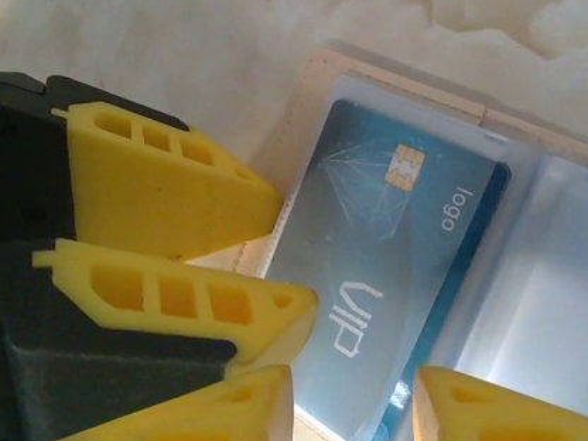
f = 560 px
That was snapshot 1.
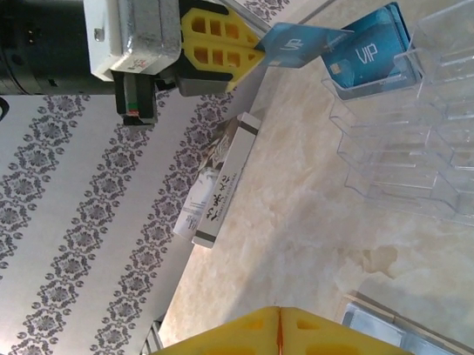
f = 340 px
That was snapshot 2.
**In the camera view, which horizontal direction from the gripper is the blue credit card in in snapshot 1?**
Right.

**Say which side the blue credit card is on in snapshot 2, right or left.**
Right.

